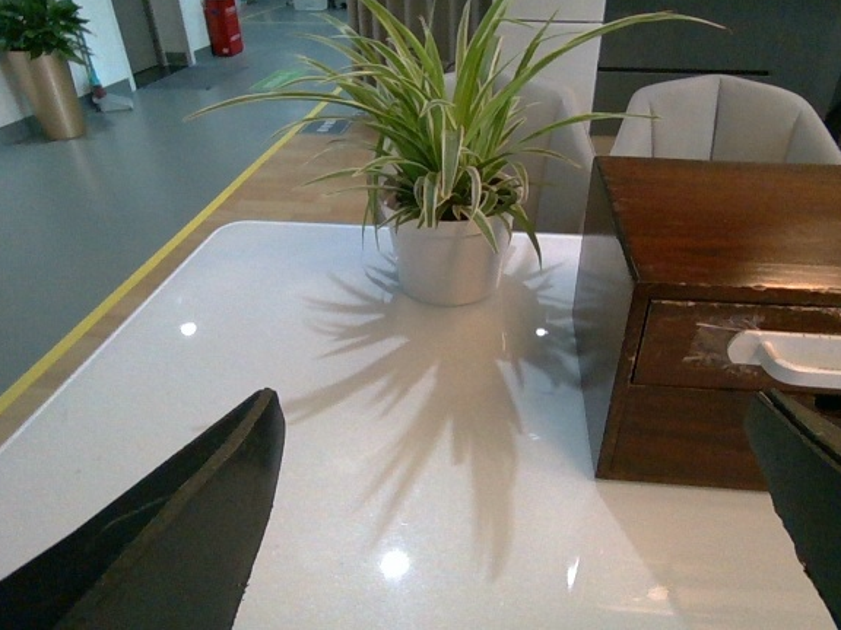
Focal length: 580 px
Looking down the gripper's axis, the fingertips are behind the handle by 24.4 cm.
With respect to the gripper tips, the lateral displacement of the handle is 25.7 cm to the right.
